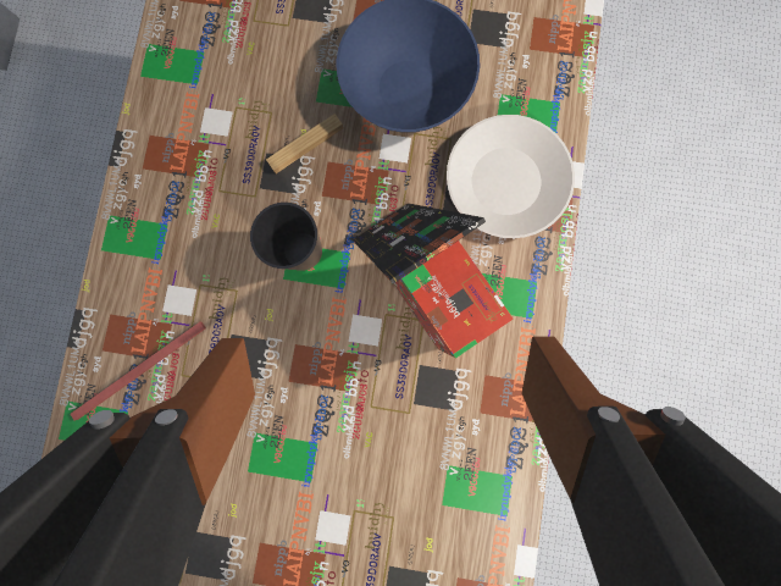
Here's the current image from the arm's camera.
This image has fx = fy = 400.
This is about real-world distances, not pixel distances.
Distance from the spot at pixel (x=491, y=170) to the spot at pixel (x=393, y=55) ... 20.0 cm
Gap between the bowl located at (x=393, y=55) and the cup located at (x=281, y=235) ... 13.6 cm
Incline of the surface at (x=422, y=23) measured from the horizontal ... 55 deg
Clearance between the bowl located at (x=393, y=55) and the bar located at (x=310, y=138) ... 3.1 cm
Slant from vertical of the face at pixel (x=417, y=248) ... 25 deg
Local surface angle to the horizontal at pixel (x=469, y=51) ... 63 deg
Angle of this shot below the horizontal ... 85 deg
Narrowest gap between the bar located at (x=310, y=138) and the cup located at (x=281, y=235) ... 8.1 cm
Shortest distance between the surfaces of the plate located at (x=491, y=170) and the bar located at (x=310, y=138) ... 14.5 cm
